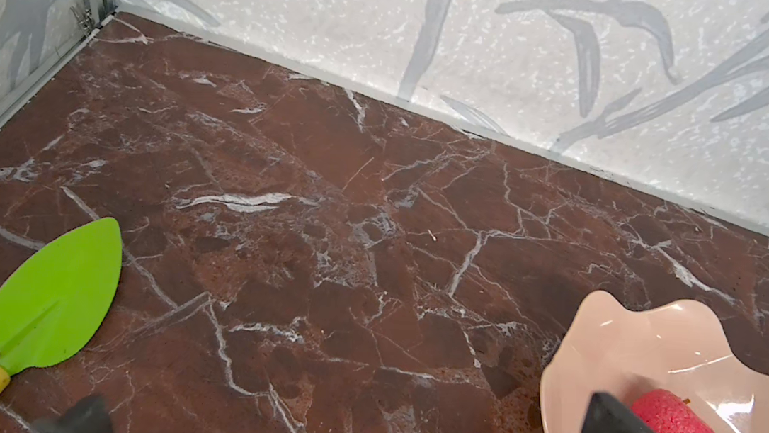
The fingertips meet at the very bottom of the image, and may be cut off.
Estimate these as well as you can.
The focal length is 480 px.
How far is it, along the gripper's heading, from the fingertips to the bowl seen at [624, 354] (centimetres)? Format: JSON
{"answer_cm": 20.8}
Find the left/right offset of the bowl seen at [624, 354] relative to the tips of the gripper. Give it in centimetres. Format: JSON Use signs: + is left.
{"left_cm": -22.7}
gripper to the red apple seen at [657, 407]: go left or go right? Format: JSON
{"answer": "right"}
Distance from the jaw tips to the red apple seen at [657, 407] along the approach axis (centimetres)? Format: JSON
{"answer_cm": 16.4}
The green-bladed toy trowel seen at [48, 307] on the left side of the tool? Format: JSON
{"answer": true}
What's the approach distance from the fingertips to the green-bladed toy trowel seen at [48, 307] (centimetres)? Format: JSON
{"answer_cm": 18.7}
